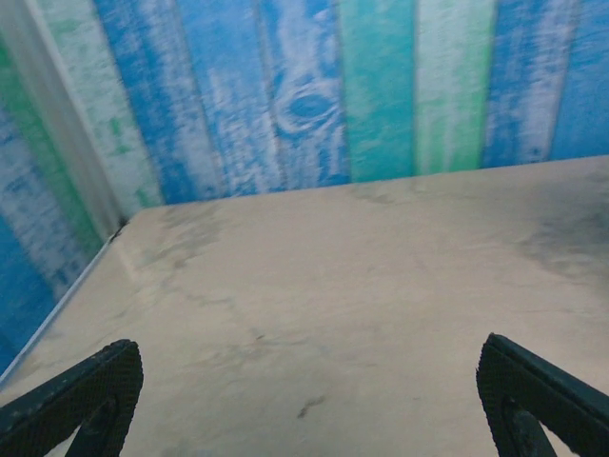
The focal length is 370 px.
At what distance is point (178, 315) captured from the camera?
352mm

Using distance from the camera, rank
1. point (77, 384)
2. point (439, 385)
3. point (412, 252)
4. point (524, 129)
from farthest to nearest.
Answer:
point (524, 129) → point (412, 252) → point (439, 385) → point (77, 384)

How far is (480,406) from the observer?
24.2cm

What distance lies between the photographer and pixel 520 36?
454mm

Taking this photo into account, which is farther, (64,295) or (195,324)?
(64,295)

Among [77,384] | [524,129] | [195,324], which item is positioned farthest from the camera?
[524,129]

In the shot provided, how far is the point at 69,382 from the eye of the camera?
7.0 cm

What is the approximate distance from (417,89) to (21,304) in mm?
541

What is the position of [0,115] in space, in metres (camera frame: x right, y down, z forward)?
(-0.340, -0.126, 0.408)

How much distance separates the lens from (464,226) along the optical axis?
41.2 centimetres

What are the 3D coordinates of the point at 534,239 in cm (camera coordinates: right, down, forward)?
(23.3, 1.1, 37.7)

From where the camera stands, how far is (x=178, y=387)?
28.5 centimetres

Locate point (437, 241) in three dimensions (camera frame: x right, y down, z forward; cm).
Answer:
(14.0, 1.3, 39.5)

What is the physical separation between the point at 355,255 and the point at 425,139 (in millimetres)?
231

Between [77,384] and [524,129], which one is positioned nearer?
[77,384]

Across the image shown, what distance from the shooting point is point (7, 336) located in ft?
1.273

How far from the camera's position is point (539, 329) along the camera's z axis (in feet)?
0.935

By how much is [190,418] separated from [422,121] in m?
0.446

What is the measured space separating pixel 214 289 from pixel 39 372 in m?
0.161

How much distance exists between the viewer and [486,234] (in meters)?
0.394

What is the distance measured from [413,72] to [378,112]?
0.215 ft

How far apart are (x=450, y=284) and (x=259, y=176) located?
31.9 centimetres
